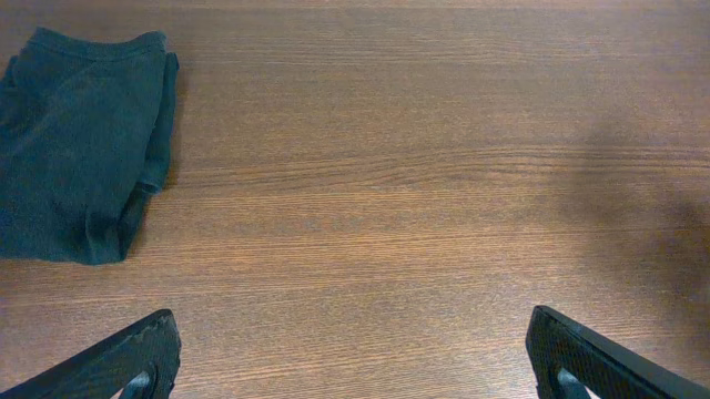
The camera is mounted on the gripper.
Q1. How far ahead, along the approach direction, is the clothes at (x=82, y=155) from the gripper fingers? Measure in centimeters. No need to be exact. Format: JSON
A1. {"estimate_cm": 24}

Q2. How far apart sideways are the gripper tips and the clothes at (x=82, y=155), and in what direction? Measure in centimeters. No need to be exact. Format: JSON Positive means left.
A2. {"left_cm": 25}

